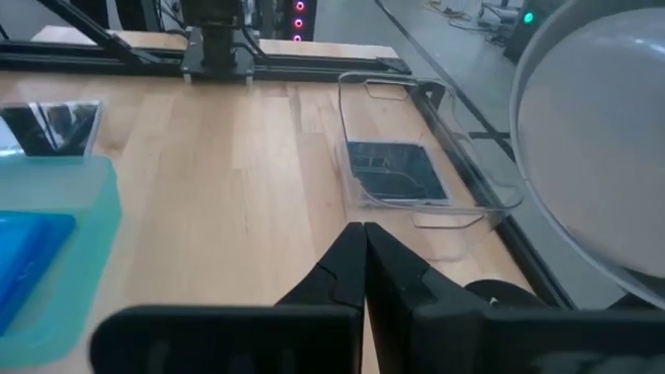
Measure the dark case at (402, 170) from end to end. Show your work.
True size ≈ 12.6 cm
Endpoints: (351, 170), (433, 170)
Apparent size = 433 - 351 = 82 px
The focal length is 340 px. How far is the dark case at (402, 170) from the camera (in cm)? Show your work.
Depth = focal length · true size / apparent size = 340 · 12.6 / 82 = 52.2 cm
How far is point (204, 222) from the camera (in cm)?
38.5
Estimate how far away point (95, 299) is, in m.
0.307
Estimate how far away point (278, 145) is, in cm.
50.1
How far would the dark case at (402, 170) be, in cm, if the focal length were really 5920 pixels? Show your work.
Depth = focal length · true size / apparent size = 5920 · 12.6 / 82 = 909.7 cm
